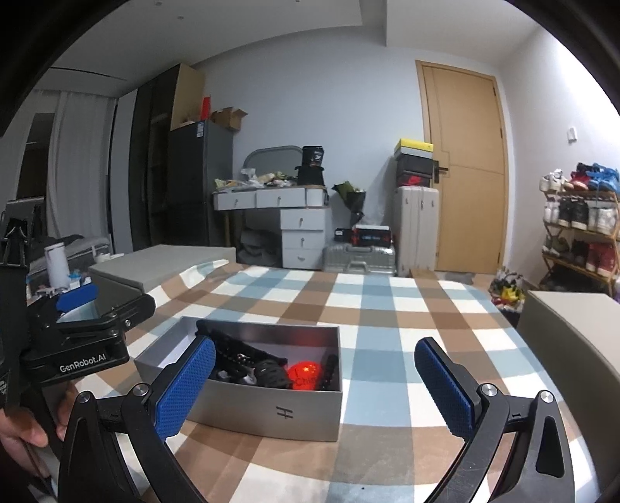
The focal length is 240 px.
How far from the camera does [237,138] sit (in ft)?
6.90

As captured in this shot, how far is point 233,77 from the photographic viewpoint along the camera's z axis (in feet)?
6.24

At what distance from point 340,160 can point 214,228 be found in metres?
1.28

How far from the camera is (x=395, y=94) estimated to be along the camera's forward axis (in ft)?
5.56

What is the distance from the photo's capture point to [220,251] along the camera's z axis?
67.3 centimetres

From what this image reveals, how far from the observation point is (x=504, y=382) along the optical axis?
0.637ft

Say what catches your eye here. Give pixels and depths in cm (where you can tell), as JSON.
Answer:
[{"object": "black bead bracelet", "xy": [329, 371]}, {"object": "open grey box", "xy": [271, 414], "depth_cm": 15.4}, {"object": "table", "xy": [387, 309], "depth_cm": 40.7}]

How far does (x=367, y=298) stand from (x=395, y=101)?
2.13m

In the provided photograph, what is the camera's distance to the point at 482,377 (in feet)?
0.69

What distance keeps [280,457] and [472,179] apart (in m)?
2.40

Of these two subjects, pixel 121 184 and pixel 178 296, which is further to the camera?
pixel 121 184

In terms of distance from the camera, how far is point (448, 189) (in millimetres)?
1849

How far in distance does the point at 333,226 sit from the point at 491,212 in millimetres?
1556

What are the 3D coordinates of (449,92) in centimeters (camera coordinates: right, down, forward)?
(127.7, -169.5, 155.8)

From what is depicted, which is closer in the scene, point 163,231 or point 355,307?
point 355,307

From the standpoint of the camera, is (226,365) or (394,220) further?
(394,220)

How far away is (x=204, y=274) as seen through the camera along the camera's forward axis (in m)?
0.56

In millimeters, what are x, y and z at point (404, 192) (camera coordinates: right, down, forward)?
(600, -518, 1488)
